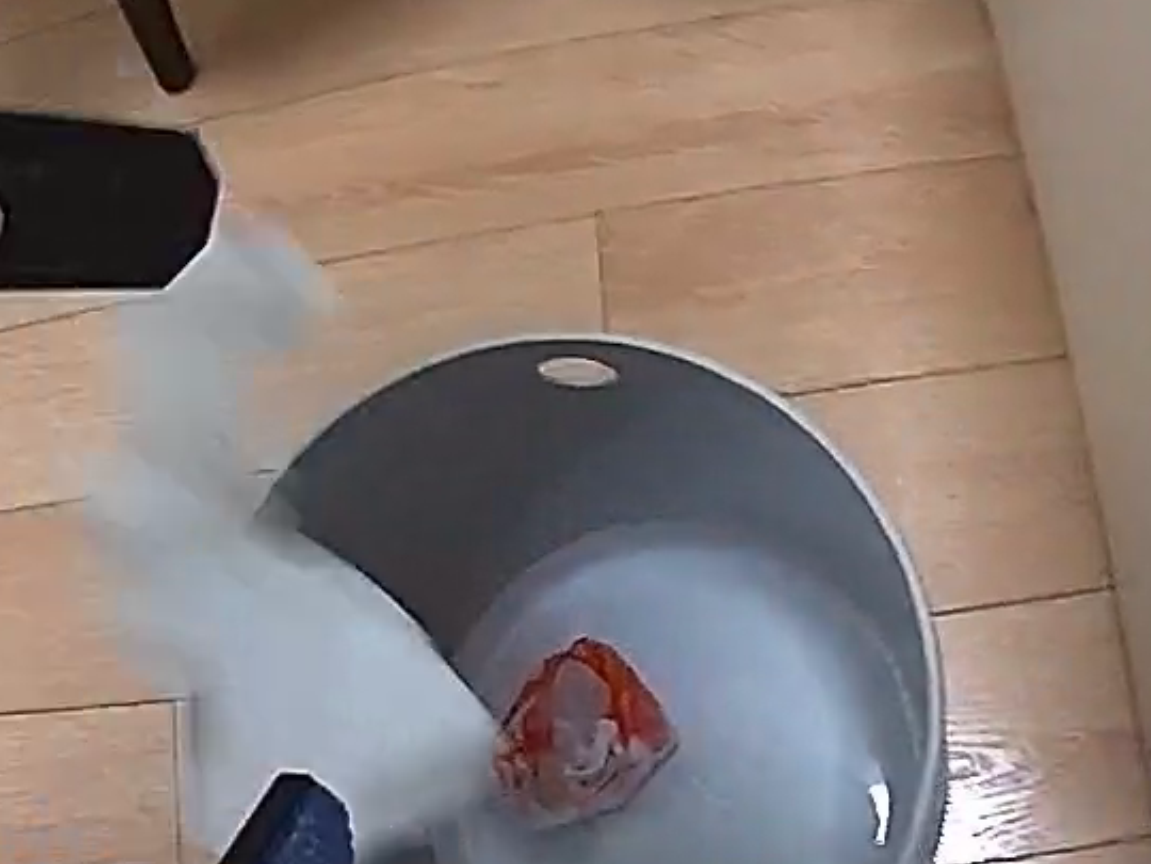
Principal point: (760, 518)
Relative to the camera, what is the 3D location of the red crumpled wrapper? Give three values in cm along the axes x right, y forward, z up.
(-8.0, 56.5, -12.1)
